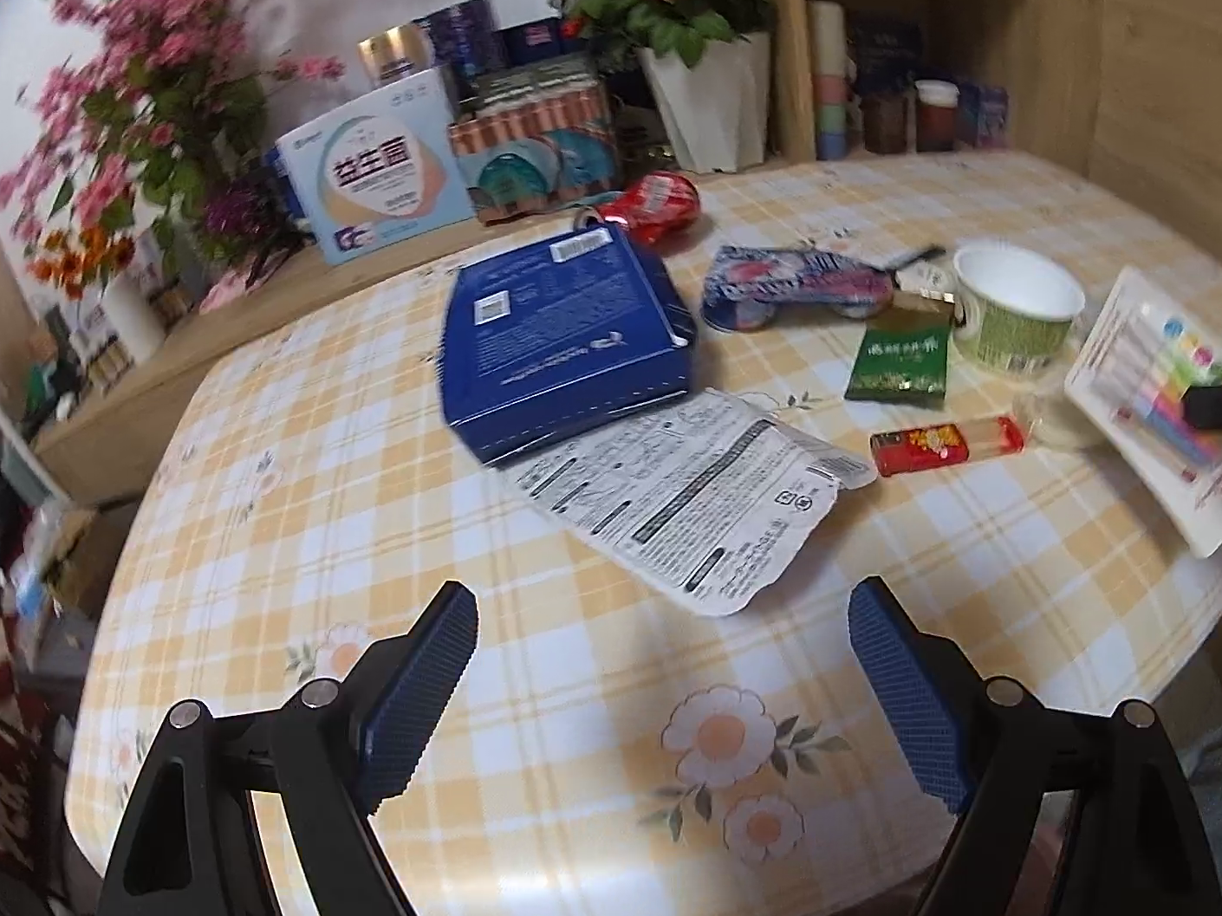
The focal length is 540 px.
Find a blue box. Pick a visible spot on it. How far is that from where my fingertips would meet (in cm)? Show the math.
Where the fingertips would meet: pixel (658, 577), depth ~ 13.1 cm
Blue box: pixel (568, 333), depth ~ 27.9 cm
Ahead = object depth - fingertip depth = 27.9 - 13.1 = 14.8 cm
Right of the fingertips ~ -4.8 cm
Down from the fingertips ~ -9.1 cm
Total distance = sqrt(ahead**2 + right**2 + down**2) = sqrt(14.8**2 + (-4.8)**2 + (-9.1)**2) = 18.0 cm
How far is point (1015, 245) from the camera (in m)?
0.38
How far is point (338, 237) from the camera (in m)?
0.67
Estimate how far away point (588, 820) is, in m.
0.15
